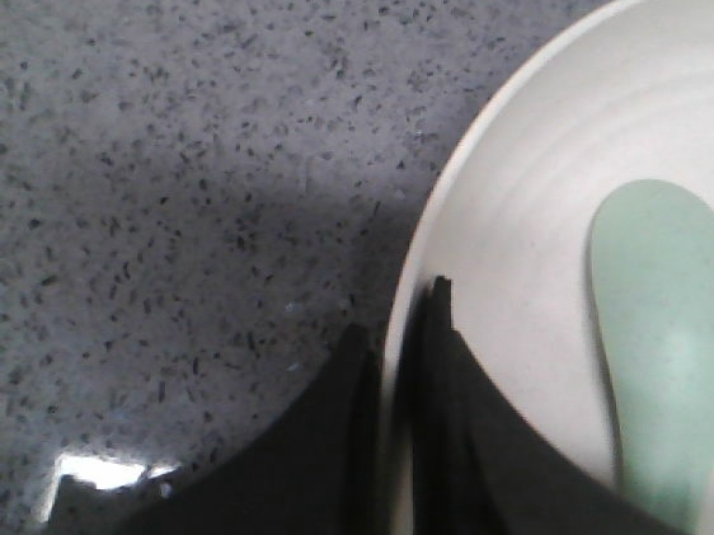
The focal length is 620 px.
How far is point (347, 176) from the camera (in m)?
0.150
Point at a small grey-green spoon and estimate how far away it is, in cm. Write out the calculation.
Position in the image: (665, 263)
Edge pixels: (653, 181), (700, 504)
Size in pixels = √((700 - 653)² + (504 - 181)²) = 326 px
Physical size ≈ 8.0 cm
Distance = focal length × physical size / size in pixels = 620 × 8.0 / 326 = 15.2 cm
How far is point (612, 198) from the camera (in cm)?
16.1
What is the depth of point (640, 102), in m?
0.159
